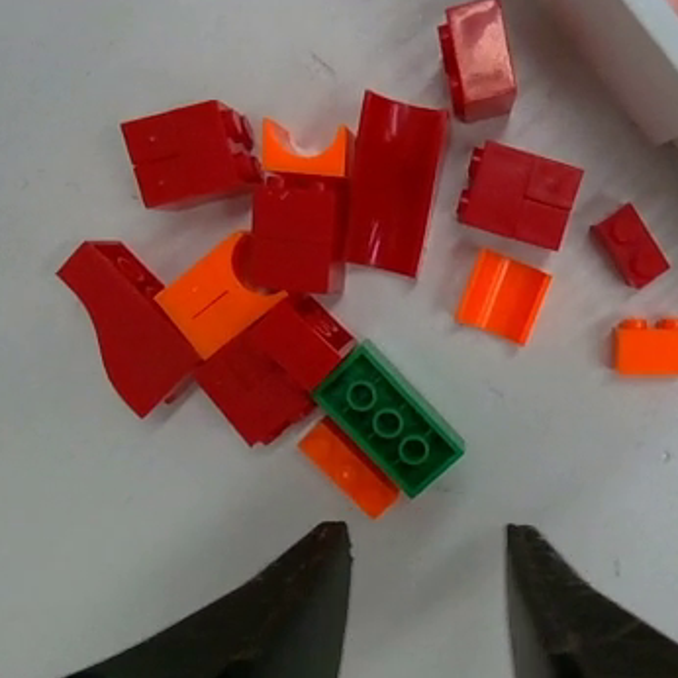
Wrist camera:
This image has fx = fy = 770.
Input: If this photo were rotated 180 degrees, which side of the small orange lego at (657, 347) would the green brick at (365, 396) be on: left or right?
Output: right
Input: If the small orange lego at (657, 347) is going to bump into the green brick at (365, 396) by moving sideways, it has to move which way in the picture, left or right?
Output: left
